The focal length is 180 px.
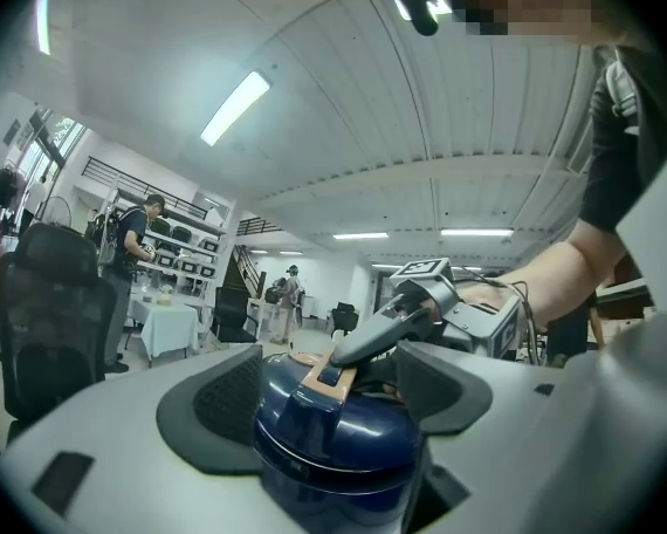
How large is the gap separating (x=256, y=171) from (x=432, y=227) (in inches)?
138.61

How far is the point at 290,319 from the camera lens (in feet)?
11.046

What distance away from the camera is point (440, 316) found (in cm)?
15.6

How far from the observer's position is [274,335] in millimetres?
3646

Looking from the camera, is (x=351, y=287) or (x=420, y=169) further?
(x=351, y=287)

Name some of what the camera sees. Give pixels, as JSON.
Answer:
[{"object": "handle", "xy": [327, 376]}]

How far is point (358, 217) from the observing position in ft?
11.758

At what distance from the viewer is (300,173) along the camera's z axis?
252.5cm

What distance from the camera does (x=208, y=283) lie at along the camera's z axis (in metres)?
2.814

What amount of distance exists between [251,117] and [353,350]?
2.431 metres

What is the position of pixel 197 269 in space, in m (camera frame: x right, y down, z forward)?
(-2.172, 0.059, 2.402)

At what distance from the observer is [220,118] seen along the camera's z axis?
3.892ft

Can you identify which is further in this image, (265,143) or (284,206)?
(284,206)

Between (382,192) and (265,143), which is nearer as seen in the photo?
(265,143)

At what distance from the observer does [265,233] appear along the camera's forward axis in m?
5.490

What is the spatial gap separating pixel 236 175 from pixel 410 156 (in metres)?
2.780

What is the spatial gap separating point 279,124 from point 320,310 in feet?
15.158

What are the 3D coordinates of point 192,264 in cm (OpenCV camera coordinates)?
(-221.4, -3.3, 233.6)
